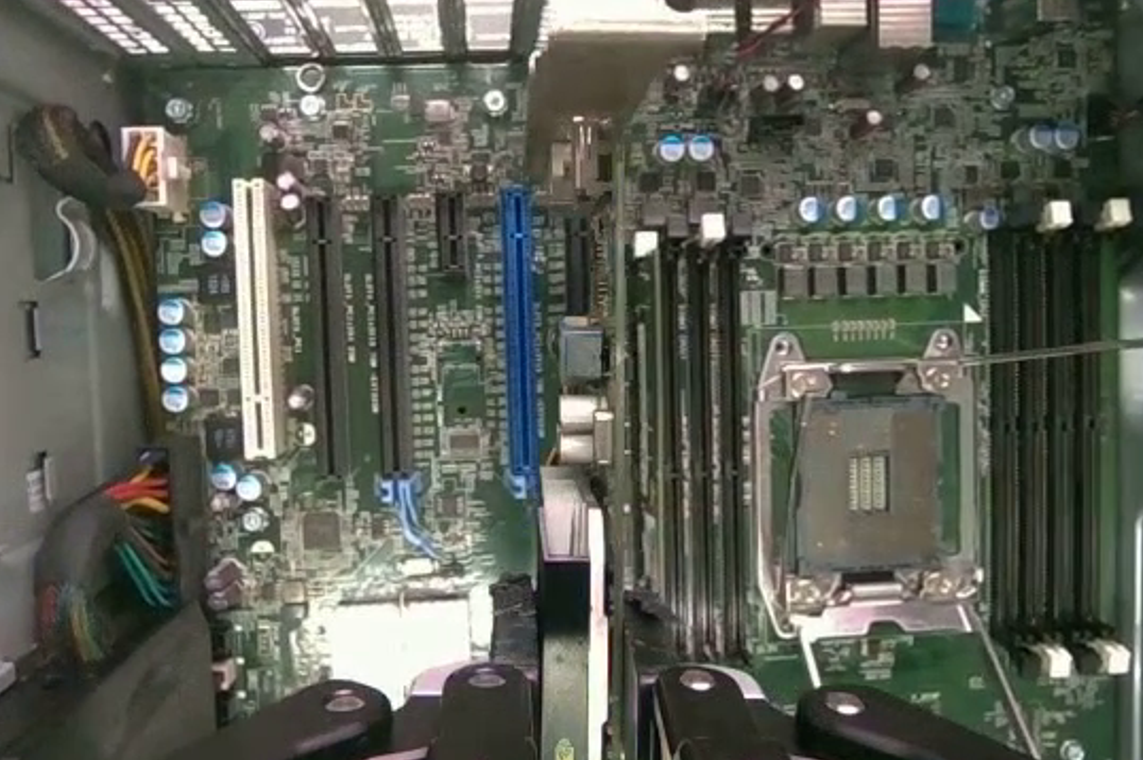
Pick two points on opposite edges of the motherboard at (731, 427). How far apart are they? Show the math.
Physical span ≈ 30.4 cm
Edge pixels: (210, 471), (1114, 396)
Span in pixels = √((1114 - 210)² + (471 - 396)²) = 907 px
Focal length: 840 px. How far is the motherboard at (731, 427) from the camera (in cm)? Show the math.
Depth = focal length · physical span / span in pixels = 840 · 30.4 / 907 = 28.2 cm
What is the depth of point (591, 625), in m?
0.133
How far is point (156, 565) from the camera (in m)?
0.240
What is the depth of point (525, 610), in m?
0.141
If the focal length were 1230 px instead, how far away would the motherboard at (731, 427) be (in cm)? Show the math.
Depth = focal length · physical span / span in pixels = 1230 · 30.4 / 907 = 41.2 cm
